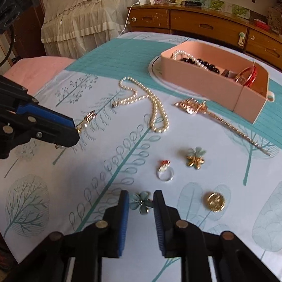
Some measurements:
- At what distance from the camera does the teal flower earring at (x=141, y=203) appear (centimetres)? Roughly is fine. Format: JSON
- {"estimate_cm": 14}
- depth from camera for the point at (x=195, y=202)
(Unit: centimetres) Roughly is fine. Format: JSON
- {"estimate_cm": 13}
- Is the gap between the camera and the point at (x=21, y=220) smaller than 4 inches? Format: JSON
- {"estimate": false}
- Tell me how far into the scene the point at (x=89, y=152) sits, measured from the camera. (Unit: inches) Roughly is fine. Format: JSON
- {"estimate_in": 7}
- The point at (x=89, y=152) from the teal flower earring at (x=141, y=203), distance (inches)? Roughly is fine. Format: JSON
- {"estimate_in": 4}
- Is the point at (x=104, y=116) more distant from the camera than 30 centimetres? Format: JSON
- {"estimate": false}
